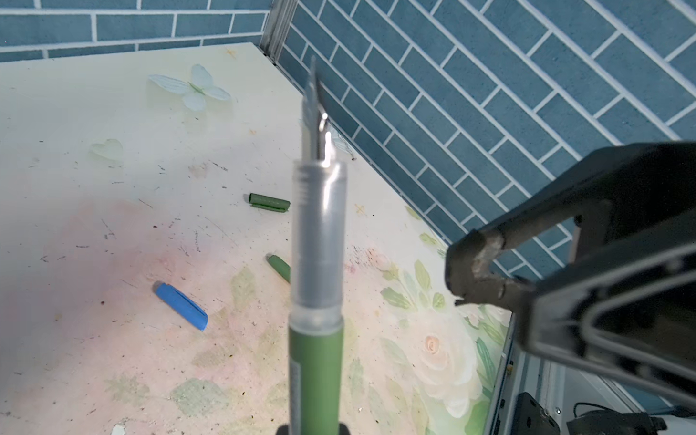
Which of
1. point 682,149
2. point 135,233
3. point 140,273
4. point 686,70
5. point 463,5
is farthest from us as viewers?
point 463,5

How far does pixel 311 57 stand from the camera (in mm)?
698

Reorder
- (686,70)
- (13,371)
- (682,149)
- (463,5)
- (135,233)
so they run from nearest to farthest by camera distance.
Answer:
(682,149), (13,371), (135,233), (686,70), (463,5)

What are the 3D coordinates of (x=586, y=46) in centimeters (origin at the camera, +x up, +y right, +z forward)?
(20.9, 31.4, 49.9)

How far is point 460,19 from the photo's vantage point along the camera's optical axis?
0.554 metres

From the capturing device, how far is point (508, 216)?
116 mm

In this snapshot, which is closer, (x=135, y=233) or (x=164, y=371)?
(x=164, y=371)

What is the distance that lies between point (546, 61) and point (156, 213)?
566mm

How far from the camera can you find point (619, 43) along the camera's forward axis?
1.587ft

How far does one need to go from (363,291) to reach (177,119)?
34.6 cm

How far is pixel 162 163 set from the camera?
0.385m

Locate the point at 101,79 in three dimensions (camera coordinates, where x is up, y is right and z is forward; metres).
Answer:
(0.170, -0.328, 0.409)

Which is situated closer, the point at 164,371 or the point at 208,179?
the point at 164,371

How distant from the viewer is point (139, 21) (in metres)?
0.461

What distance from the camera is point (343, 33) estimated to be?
64.9 cm

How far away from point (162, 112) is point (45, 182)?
17.7 centimetres

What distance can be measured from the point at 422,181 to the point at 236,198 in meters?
0.399

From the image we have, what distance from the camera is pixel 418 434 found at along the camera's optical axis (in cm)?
36.3

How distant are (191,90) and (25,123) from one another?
0.708ft

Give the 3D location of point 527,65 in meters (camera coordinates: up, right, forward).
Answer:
(0.205, 0.260, 0.536)

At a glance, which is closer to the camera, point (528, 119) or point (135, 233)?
point (135, 233)

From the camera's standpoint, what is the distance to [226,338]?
30.6 centimetres

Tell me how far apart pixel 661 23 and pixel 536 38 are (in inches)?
4.87
